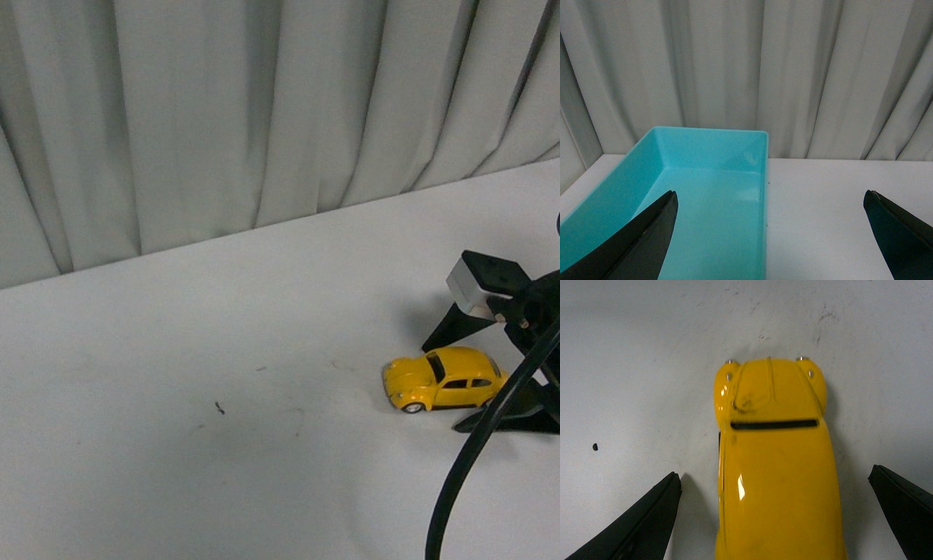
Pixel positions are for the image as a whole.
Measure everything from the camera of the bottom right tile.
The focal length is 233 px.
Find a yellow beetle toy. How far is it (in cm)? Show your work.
Location: (777, 473)
Edge pixels: (719, 459), (833, 458)
Apparent size = √((833 - 719)² + (459 - 458)²) = 114 px
True size ≈ 4.1 cm
Depth = focal length × true size / apparent size = 233 × 4.1 / 114 = 8.4 cm
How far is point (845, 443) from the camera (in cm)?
11.1
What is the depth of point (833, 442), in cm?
11.0
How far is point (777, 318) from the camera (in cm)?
13.2
